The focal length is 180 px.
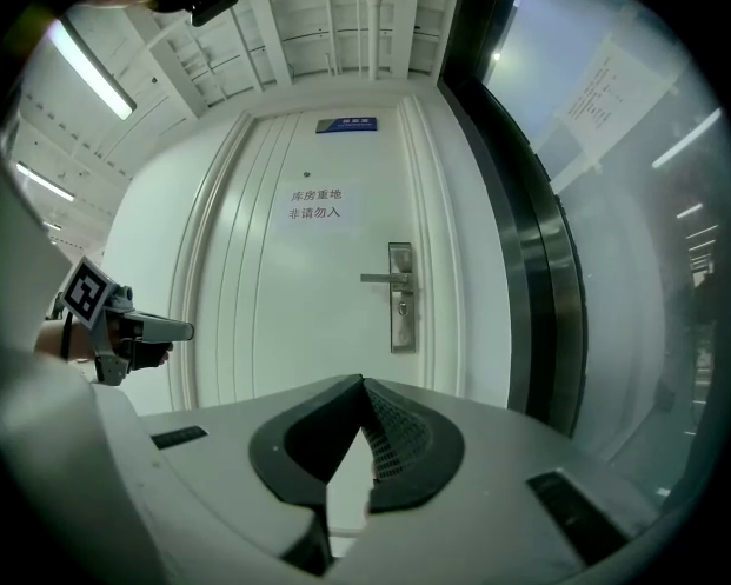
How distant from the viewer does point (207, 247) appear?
565 millimetres

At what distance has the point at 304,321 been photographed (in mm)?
518

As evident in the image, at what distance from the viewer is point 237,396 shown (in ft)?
1.558

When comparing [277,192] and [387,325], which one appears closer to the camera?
[387,325]

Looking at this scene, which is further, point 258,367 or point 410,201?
point 410,201

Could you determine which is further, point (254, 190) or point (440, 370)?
point (254, 190)

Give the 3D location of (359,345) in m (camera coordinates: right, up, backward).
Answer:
(-0.017, -0.154, -0.506)

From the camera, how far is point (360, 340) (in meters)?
0.508

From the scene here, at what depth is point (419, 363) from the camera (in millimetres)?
490

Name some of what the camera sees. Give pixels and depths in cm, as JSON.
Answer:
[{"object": "lock plate", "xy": [401, 298], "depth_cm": 51.9}]

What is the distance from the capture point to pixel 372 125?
2.153 ft

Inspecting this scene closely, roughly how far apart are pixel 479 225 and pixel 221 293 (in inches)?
36.99

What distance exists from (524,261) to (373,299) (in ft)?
1.601

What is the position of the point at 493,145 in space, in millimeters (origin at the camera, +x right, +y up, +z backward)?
(551, 633, -524)

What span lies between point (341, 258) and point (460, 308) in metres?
0.385

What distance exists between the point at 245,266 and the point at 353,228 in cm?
39.8

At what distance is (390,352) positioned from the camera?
501 mm

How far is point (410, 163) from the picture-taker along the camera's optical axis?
58.5 centimetres
